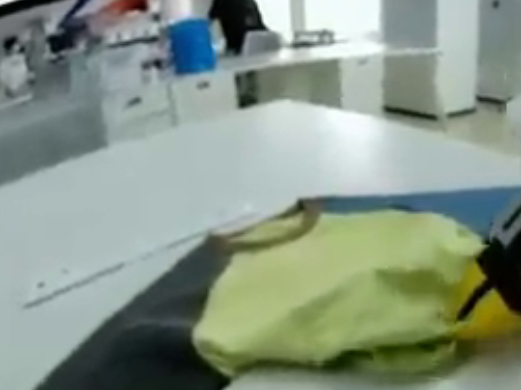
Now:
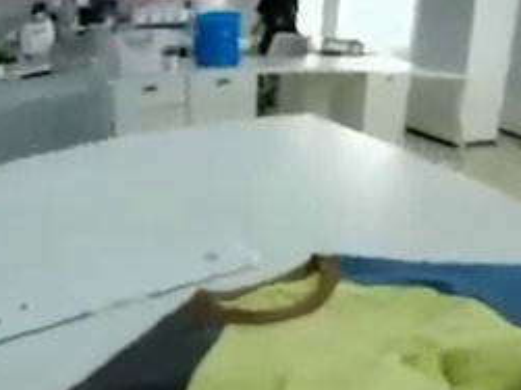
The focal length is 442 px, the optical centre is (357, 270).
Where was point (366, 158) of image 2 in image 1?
[345, 128]
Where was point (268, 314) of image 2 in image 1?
[267, 241]
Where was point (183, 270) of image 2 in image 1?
[195, 225]
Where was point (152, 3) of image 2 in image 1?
[121, 21]
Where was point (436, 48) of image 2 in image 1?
[405, 26]
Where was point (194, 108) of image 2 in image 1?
[178, 113]
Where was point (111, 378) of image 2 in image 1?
[147, 302]
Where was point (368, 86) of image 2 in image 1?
[342, 71]
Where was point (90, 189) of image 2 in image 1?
[102, 184]
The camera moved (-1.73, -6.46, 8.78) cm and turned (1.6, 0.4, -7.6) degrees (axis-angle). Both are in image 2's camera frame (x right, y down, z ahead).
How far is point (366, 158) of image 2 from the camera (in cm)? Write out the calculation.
Match in image 1: (345, 128)
Lens distortion: too large to triangulate
Estimated depth ~ 78.5 cm
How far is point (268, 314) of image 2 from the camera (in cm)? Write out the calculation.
Match in image 1: (267, 241)
Lens distortion: small
Corrected for the turn = (267, 241) rotated by (-1.6, -0.4, 7.6) degrees = (268, 241)
Parallax in y = 241 - 314 = -73 px
Pixels from centre = 241 - 270 = -29 px
Depth = (focal length * move down - pixels from centre * move ahead) / parallax = (442 * (-6.46) - (-29) * 8.78) / (-73) = (-2855.32 - (-254.62)) / (-73) = -2600.7 / (-73) = 35.6 cm
